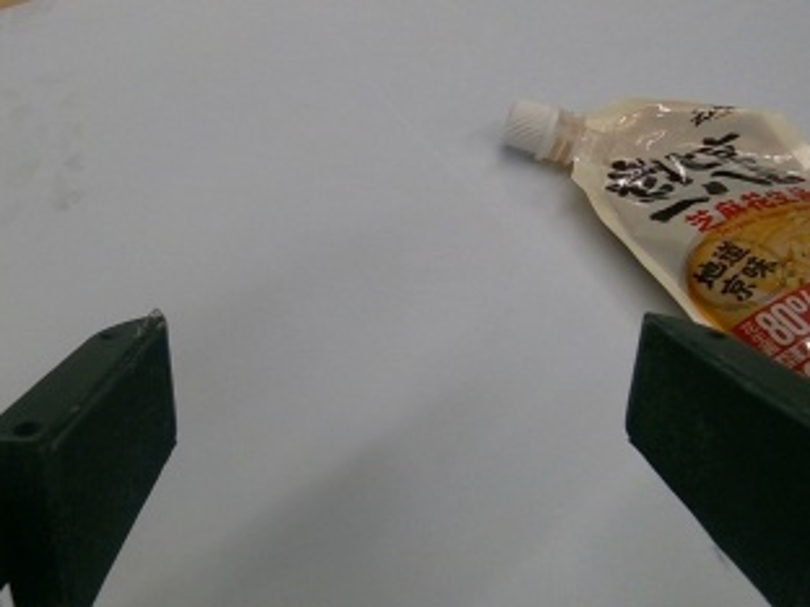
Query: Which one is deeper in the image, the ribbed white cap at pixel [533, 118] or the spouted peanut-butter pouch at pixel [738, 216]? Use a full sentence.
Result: Depth comparison of the spouted peanut-butter pouch at pixel [738, 216] and the ribbed white cap at pixel [533, 118]: the farther is the ribbed white cap.
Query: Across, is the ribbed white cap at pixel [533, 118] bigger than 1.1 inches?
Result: no
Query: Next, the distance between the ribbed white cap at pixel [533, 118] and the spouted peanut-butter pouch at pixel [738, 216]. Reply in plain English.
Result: Straight-line distance, the ribbed white cap at pixel [533, 118] to the spouted peanut-butter pouch at pixel [738, 216]: 7.5 centimetres.
